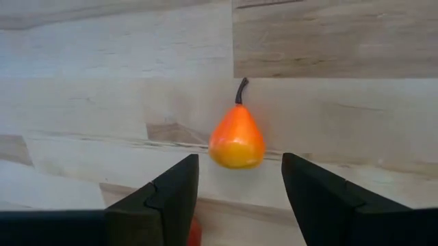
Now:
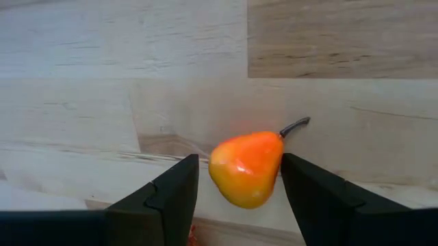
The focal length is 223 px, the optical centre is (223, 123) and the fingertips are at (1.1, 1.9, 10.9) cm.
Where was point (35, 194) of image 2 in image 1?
[56, 178]
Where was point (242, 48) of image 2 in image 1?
[229, 54]
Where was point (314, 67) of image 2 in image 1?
[283, 69]
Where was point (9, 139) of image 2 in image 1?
[39, 130]
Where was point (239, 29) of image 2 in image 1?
[227, 39]
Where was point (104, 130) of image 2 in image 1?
[119, 121]
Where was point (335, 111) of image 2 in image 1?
[301, 103]
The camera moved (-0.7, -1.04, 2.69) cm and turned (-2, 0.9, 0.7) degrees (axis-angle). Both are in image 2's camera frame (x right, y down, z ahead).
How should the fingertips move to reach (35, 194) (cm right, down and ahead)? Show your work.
Same point in image 1: (56, 178)
Lens distortion: small
With the camera's turn undone = (56, 178) rotated by (2, -0.9, -0.7) degrees = (53, 172)
Disparity in y = 172 - 194 = -22 px
Pixels from centre = 172 - 123 = 49 px
Depth = (focal length × move down - pixels from centre × move ahead) / disparity = (223 × (-1.04) - 49 × 2.69) / (-22) = (-231.92 - 131.81) / (-22) = -363.73 / (-22) = 16.5 cm
Right of the camera ≈ -14.2 cm
Down from the camera ≈ 5.4 cm
From the fingertips = (right, down, depth) - fingertips = (-14.2, 5.4, 16.5) - (1.1, 1.9, 10.9) = (-15.3, 3.5, 5.6) cm
If I closed now, would that point be between the fingertips? no
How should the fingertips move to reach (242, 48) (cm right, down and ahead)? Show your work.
Same point in image 1: (229, 54)
Lens distortion: small
With the camera's turn undone = (229, 54) rotated by (2, -0.9, -0.7) degrees = (225, 45)
Disparity in x = 225 - 242 = -17 px
Pixels from centre = 225 - 223 = 2 px
Depth = (focal length × move right - pixels from centre × move ahead) / disparity = (223 × (-0.7) - 2 × 2.69) / (-17) = (-156.1 - 5.38) / (-17) = -161.48 / (-17) = 9.5 cm
Right of the camera = (x - centre x) × depth / focal length = (242 - 223) × 9.5 / 223 = 0.8 cm
Down from the camera = (y - centre y) × depth / focal length = (48 - 123) × 9.5 / 223 = -3.2 cm
From the fingertips = (right, down, depth) - fingertips = (0.8, -3.2, 9.5) - (1.1, 1.9, 10.9) = (-0.3, -5.1, -1.4) cm
If I closed now, would that point be between the fingertips? no
